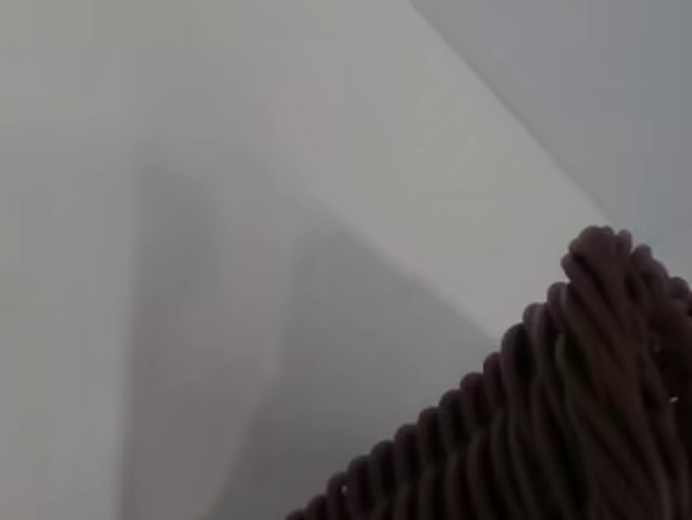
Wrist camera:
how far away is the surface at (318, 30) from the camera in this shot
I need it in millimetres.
approx. 453 mm
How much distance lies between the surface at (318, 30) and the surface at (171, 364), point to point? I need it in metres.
approx. 0.159 m
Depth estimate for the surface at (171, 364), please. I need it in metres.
approx. 0.334 m
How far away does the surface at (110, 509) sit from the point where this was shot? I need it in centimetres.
approx. 30.1 cm
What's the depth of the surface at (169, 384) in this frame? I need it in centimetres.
approx. 33.1 cm
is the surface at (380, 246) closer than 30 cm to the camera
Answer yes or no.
no
